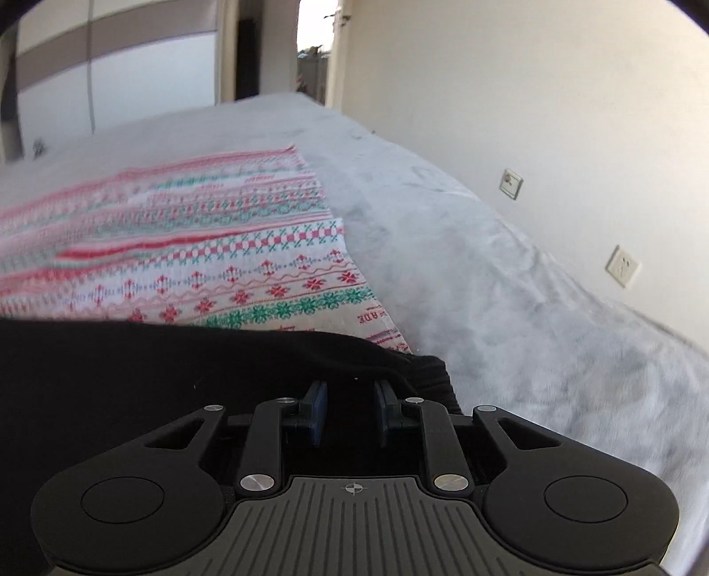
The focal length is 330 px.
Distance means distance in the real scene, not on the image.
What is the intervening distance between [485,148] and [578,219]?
1.459 ft

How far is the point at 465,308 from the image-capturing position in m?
0.228

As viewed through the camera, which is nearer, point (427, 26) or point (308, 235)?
point (308, 235)

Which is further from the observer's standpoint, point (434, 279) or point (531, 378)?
point (434, 279)

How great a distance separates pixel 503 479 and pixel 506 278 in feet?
0.732

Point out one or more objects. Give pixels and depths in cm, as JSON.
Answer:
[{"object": "grey-covered bed", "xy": [509, 288], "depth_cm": 24.2}]

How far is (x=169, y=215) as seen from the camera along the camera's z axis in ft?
0.958

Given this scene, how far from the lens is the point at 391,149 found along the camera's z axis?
1.570 ft

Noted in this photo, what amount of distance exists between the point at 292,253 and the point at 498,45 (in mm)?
1135

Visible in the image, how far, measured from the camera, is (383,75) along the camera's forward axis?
141.4 centimetres

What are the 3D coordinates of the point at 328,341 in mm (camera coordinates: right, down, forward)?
(-13, 15, 144)

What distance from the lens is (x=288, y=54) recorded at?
2630mm

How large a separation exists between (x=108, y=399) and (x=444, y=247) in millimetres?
270

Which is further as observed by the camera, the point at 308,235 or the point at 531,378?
the point at 308,235

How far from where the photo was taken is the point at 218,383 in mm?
134

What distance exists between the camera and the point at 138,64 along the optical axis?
1.183 metres

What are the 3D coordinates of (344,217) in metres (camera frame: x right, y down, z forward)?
(-0.013, -0.083, 0.302)

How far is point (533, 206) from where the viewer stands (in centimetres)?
90.9
